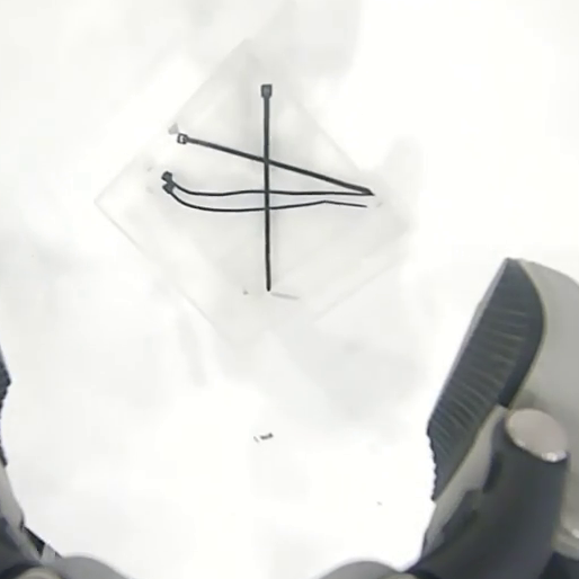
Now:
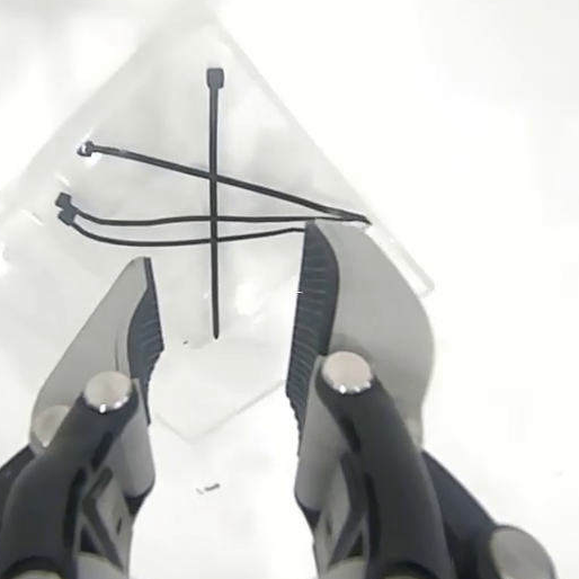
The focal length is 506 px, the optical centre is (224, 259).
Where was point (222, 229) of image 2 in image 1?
[273, 200]
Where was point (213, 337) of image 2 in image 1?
[266, 289]
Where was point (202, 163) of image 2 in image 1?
[259, 151]
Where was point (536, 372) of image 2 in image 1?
hidden
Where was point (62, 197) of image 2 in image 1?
[166, 174]
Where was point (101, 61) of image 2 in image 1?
[196, 81]
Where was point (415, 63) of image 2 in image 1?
[410, 78]
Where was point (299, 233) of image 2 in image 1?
[330, 207]
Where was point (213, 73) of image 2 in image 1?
[265, 87]
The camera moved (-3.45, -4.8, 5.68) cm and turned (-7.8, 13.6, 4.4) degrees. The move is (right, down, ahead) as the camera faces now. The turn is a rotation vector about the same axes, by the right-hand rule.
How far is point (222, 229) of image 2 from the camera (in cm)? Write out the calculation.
Same point in image 1: (273, 200)
Lens distortion: small
Corrected for the turn = (273, 200) rotated by (7.8, -13.6, -4.4) degrees = (144, 129)
Disparity in y = 129 − 229 = -100 px
Pixels from centre = 129 − 259 = -130 px
Depth = (focal length × move down − pixels from centre × move ahead) ÷ disparity = (506 × (-4.8) − (-130) × 5.68) ÷ (-100) = (-2428.8 − (-738.4)) ÷ (-100) = -1690.4 ÷ (-100) = 16.9 cm
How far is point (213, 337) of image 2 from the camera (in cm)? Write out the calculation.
Same point in image 1: (266, 289)
Lens distortion: small
Corrected for the turn = (266, 289) rotated by (7.8, -13.6, -4.4) degrees = (145, 221)
Disparity in y = 221 − 337 = -116 px
Pixels from centre = 221 − 259 = -38 px
Depth = (focal length × move down − pixels from centre × move ahead) ÷ disparity = (506 × (-4.8) − (-38) × 5.68) ÷ (-116) = (-2428.8 − (-215.84)) ÷ (-116) = -2212.96 ÷ (-116) = 19.1 cm
